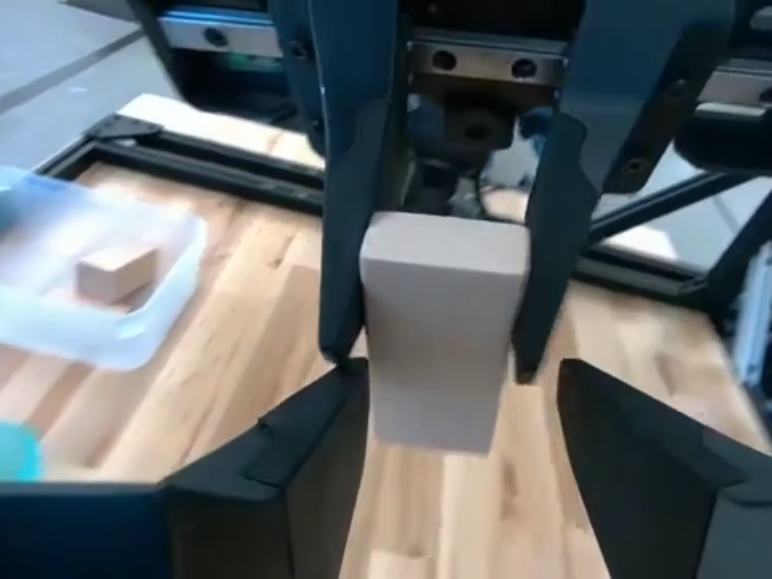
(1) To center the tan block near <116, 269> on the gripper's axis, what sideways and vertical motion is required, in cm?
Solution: left: 24.7cm, down: 6.2cm
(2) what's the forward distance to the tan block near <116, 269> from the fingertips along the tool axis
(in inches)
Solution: around 11.1in
